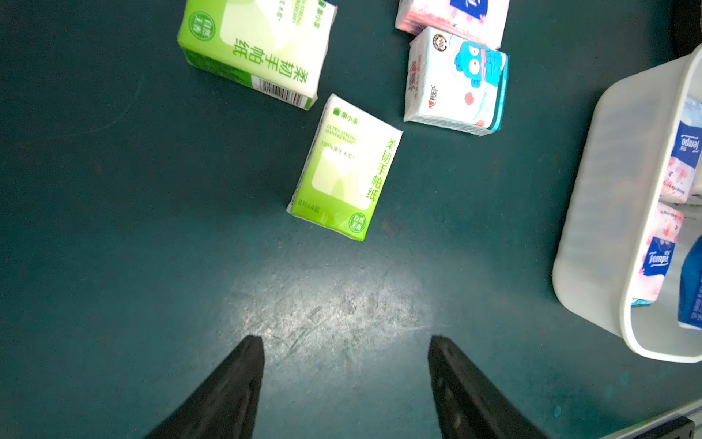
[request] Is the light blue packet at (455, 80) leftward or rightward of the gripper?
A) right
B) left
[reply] A
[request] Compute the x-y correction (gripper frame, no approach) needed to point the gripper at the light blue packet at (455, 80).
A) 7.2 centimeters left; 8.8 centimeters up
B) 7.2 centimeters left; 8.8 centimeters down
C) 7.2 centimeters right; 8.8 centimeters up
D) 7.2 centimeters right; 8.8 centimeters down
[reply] C
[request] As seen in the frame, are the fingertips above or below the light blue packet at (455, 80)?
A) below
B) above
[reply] A
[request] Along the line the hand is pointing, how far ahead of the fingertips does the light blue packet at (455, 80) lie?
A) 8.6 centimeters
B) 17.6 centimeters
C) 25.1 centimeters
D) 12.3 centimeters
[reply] D
